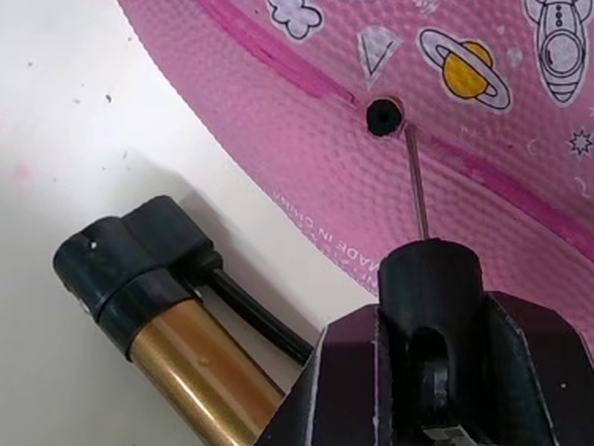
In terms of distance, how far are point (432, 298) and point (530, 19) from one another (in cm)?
5.9

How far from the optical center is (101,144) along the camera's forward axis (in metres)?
0.261

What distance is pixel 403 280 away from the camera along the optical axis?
95 millimetres

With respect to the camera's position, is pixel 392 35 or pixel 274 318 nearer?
pixel 392 35

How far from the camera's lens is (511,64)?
0.116 meters

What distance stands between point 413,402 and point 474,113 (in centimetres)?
5.9

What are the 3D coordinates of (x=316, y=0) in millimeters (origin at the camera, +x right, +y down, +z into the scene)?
(4, -43, 125)

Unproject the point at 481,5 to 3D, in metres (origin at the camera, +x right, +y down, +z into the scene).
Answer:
(0.035, -0.041, 0.117)

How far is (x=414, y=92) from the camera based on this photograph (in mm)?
120

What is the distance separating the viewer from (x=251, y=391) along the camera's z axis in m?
0.194

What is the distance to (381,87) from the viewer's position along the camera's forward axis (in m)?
0.123

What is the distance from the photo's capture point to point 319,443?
6.5 cm

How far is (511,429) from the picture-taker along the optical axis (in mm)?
75

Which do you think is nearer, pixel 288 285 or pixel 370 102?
pixel 370 102

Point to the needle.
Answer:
(414, 177)

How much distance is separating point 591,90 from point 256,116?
69mm

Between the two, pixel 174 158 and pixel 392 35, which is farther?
pixel 174 158

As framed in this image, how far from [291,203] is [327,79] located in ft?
0.101
